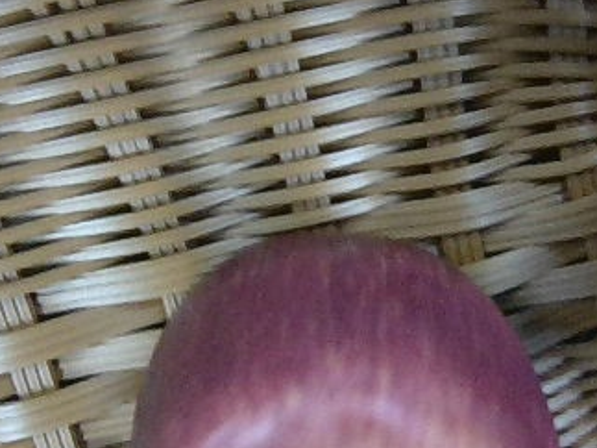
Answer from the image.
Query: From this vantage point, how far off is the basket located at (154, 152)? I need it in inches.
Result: about 6.6 in
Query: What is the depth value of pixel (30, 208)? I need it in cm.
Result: about 16.8 cm
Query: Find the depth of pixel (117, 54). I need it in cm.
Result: about 16.4 cm
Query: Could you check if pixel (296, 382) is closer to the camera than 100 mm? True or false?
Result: false
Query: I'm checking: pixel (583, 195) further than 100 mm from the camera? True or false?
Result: true
